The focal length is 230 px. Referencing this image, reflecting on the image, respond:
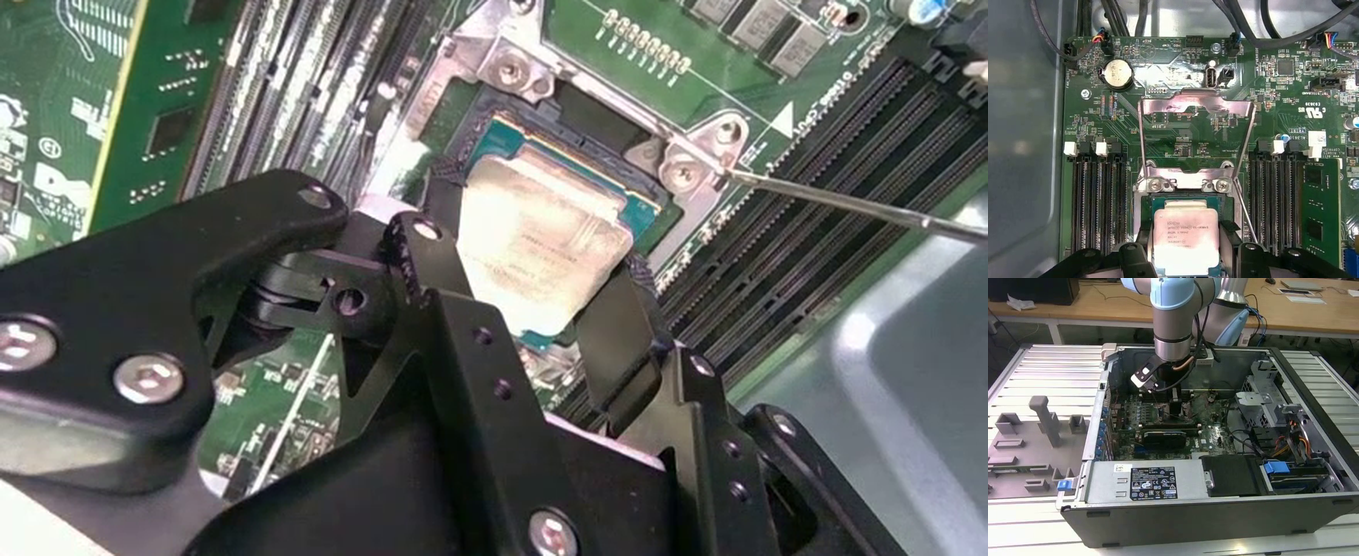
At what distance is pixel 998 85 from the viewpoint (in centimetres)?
10.7

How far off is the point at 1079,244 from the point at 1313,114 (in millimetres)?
192

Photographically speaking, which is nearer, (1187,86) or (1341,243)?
(1341,243)

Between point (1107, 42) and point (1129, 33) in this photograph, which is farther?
point (1129, 33)

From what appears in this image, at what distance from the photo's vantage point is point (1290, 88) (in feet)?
0.552

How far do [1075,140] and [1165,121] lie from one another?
6.6cm

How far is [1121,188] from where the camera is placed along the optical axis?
161 millimetres

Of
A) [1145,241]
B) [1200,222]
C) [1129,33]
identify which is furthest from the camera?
[1129,33]

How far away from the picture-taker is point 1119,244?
0.118 metres

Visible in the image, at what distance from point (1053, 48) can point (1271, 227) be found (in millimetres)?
187

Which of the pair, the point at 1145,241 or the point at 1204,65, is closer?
the point at 1145,241

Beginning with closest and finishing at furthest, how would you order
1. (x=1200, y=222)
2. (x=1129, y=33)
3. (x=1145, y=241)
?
(x=1145, y=241), (x=1200, y=222), (x=1129, y=33)

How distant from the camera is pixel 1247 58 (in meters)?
0.169

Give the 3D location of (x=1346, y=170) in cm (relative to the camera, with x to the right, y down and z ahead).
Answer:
(12.6, 2.1, 16.5)

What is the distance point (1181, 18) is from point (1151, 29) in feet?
0.085

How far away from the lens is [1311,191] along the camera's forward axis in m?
0.148

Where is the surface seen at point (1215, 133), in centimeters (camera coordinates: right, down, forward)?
(3.1, -0.6, 16.6)

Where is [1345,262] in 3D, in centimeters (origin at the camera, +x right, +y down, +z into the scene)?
(12.2, 8.5, 16.1)

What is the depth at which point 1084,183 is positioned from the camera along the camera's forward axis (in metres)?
0.161

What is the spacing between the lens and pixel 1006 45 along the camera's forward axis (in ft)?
0.368

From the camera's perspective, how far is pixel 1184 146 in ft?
0.541

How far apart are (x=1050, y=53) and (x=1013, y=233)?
11.3 centimetres

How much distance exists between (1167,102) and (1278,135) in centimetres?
8.4
